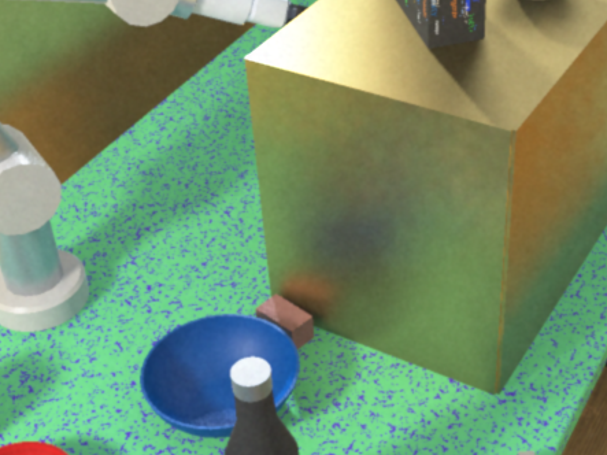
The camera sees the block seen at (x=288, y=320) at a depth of 117.3 cm.
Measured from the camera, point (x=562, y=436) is 106.5 cm away.
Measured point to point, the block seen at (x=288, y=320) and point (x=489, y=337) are 22.2 cm apart.
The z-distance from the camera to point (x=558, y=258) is 115.7 cm.
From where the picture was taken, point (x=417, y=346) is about 113.4 cm away.
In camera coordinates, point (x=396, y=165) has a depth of 100.7 cm.
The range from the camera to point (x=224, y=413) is 111.3 cm.
